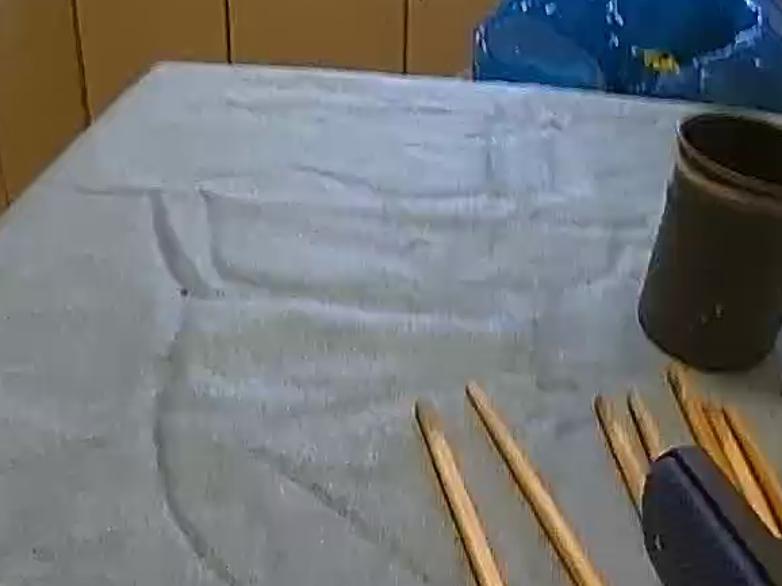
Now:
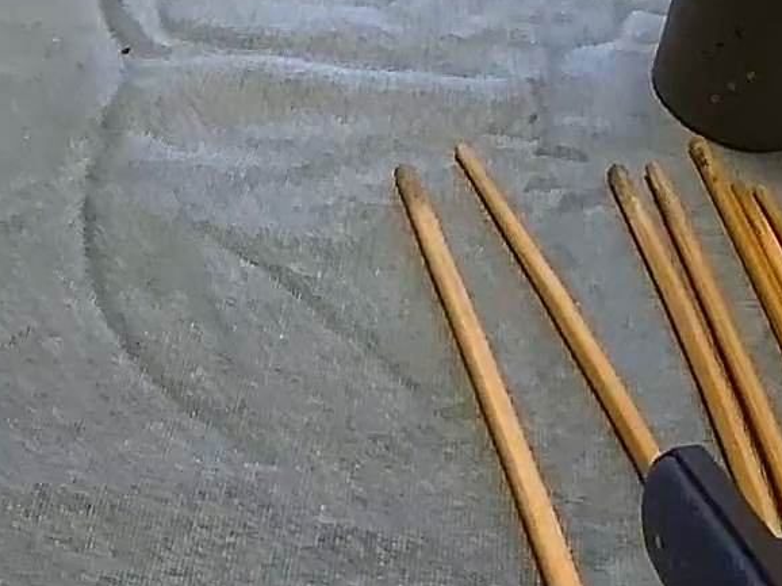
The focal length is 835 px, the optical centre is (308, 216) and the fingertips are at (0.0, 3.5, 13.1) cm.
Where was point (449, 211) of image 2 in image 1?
[460, 439]
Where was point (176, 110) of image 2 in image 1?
[231, 348]
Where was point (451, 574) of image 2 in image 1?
out of view
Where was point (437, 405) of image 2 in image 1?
out of view
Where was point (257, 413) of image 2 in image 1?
out of view
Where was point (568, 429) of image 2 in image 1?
out of view
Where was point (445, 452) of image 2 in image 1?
out of view
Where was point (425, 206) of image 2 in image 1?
[440, 434]
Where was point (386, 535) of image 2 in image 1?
out of view
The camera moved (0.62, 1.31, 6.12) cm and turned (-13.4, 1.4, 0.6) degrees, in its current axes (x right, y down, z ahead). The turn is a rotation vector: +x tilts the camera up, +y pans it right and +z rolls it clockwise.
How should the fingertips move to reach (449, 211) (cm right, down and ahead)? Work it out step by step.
Same point in image 1: (460, 439)
Lens distortion: too large to triangulate
Estimated depth ≈ 27.9 cm
Right of the camera = (x - centre x) × depth / focal length = (449 - 308) × 27.9 / 835 = 4.7 cm
Down from the camera = (y - centre y) × depth / focal length = (211 - 216) × 27.9 / 835 = -0.2 cm
Offset = (right, down, depth) - fingertips = (4.7, -0.2, 27.9) - (0.0, 3.5, 13.1) = (4.7, -3.7, 14.8) cm
Between the fingers? no
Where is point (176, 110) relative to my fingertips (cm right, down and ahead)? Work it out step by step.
Same point in image 1: (231, 348)
Lens distortion: too large to triangulate
Estimated depth ≈ 31.9 cm
Right of the camera = (x - centre x) × depth / focal length = (176 - 308) × 31.9 / 835 = -5.0 cm
Down from the camera = (y - centre y) × depth / focal length = (110 - 216) × 31.9 / 835 = -4.0 cm
Offset = (right, down, depth) - fingertips = (-5.0, -4.0, 31.9) - (0.0, 3.5, 13.1) = (-5.0, -7.5, 18.8) cm
Between the fingers? no
